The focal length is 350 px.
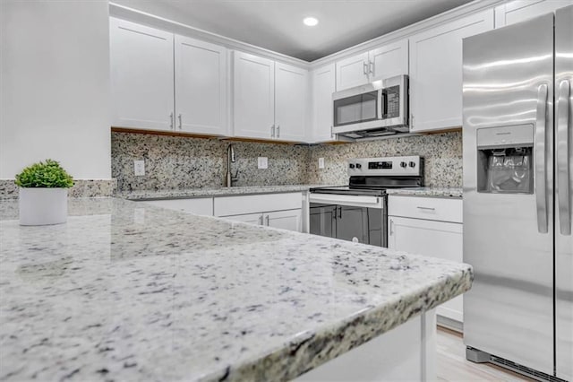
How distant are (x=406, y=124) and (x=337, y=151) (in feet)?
3.54

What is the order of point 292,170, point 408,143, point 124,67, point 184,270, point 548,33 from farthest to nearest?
1. point 292,170
2. point 408,143
3. point 124,67
4. point 548,33
5. point 184,270

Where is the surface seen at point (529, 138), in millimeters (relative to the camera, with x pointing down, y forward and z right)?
(-261, 1732, 1210)

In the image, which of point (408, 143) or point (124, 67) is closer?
point (124, 67)

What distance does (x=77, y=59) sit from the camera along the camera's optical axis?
1.88m

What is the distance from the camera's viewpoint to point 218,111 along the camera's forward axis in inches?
119

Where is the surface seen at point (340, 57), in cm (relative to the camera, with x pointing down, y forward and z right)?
(-129, 336, 52)

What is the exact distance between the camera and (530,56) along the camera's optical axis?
5.68 ft

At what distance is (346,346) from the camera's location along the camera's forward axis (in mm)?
319

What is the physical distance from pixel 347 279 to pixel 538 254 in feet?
5.71

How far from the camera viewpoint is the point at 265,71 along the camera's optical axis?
3.34 meters

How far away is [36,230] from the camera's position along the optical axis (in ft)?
2.78

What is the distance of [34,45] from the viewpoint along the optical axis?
1.76 m

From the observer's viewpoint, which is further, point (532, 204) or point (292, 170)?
point (292, 170)

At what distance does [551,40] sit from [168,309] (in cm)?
209

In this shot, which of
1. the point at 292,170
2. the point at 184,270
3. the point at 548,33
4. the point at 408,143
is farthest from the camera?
the point at 292,170

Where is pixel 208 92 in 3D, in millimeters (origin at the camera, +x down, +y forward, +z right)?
(-833, 2955, -665)

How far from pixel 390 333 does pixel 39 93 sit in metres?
2.04

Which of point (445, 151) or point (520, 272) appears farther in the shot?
point (445, 151)

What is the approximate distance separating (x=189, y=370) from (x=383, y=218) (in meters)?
2.59

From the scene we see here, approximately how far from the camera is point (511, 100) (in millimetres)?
1793

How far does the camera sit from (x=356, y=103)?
3.14m

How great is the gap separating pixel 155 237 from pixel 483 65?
1.96 metres
